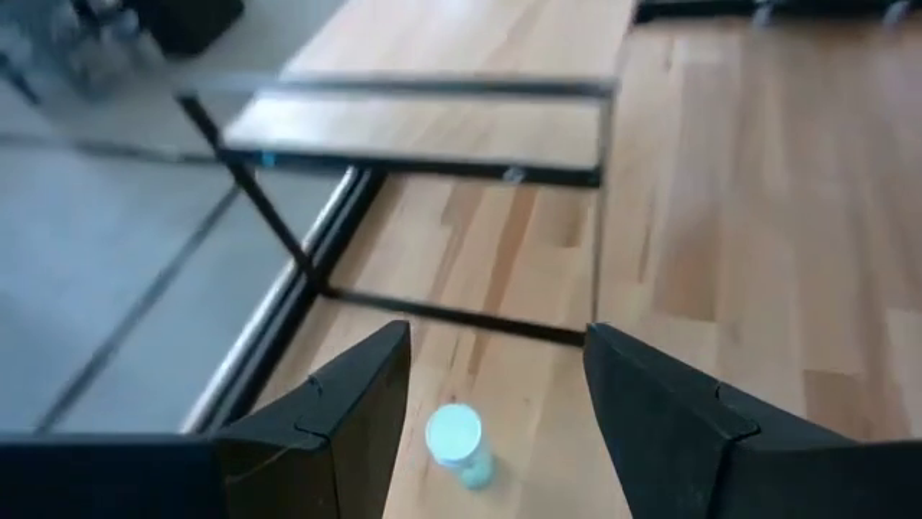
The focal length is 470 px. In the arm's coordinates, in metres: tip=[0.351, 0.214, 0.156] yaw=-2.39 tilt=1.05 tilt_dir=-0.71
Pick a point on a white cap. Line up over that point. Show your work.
White cap: pixel (453, 427)
Going straight down, the gripper lands at: (551, 506)
Error right in the image ≈ -0.038 m
Error up in the image ≈ 0.023 m
Image right, in the arm's axes = (cos(yaw), sin(yaw)) = (cos(-2.39), sin(-2.39)) = (-0.731, -0.683)
Image up, in the arm's axes = (-sin(yaw), cos(yaw)) = (0.683, -0.731)
Move = error right × image right + error up × image up = -0.038 × (-0.731, -0.683) + 0.023 × (0.683, -0.731) = (0.043, 0.009) m
New position = tip + move = (0.351, 0.214) + (0.043, 0.009) = (0.394, 0.223) m
Distance to move = √(0.043² + 0.009²) = 0.044 m
Lined up already (within 0.02 m)? 0.044 ≥ 0.02, so no
